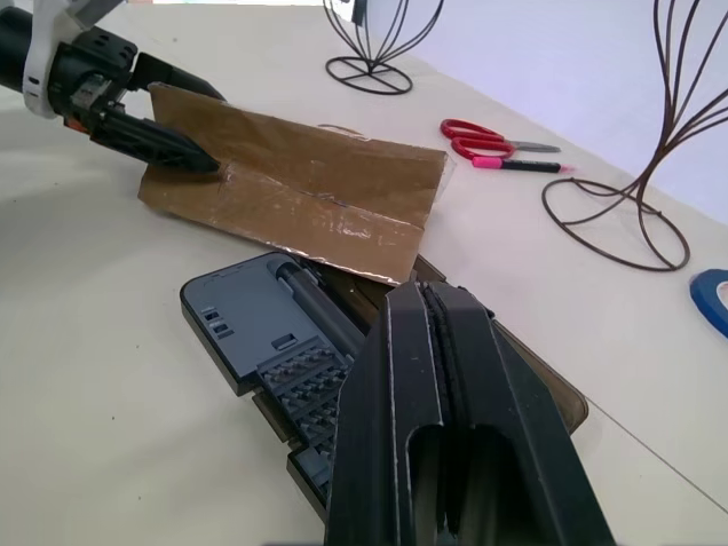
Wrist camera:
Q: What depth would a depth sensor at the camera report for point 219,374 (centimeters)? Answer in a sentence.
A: Relative to the camera, point 219,374 sits at a depth of 25.2 centimeters.
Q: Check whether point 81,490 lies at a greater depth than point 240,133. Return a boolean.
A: False
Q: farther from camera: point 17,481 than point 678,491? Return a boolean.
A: False
